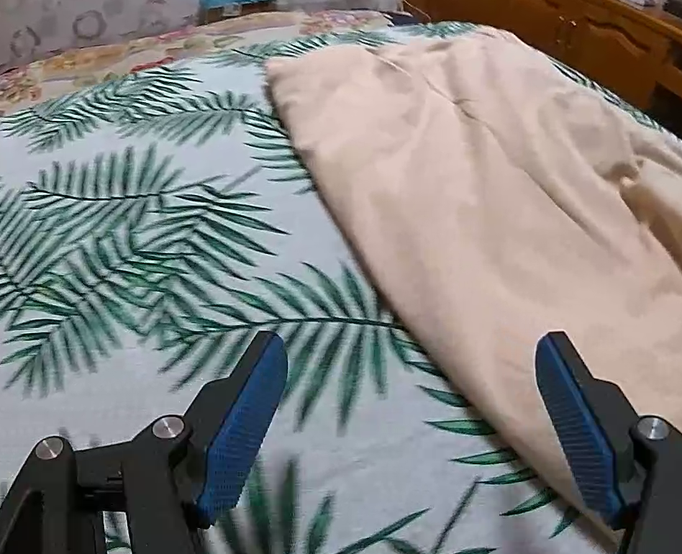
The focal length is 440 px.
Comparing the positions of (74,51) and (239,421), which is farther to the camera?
(74,51)

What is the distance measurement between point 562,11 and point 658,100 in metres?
0.468

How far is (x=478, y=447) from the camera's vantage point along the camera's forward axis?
154 mm

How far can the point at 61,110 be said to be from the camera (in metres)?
0.315

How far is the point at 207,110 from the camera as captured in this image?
299 mm

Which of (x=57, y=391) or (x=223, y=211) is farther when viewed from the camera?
(x=223, y=211)

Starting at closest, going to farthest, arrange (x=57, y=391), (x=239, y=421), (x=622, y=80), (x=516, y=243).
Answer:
(x=239, y=421), (x=57, y=391), (x=516, y=243), (x=622, y=80)

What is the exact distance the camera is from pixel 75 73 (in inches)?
39.39

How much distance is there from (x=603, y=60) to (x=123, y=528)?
1.566 m

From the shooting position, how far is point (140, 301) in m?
0.194

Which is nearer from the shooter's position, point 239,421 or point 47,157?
point 239,421

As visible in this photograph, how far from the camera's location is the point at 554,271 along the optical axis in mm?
203

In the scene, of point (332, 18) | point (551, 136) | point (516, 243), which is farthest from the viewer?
point (332, 18)

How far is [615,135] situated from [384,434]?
0.837ft

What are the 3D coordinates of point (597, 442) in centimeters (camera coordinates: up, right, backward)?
(-3.3, 4.7, -7.1)

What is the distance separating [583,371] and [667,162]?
0.254 m

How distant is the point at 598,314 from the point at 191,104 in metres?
0.300

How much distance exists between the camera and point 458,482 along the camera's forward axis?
0.473 ft

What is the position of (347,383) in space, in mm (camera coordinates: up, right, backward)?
(-41, 2, -172)

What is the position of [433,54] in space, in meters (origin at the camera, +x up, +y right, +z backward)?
(0.198, 0.078, -0.358)

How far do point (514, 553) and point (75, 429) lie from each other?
16.9 centimetres

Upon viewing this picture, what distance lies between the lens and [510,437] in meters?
0.152

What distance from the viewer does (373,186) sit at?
243 mm
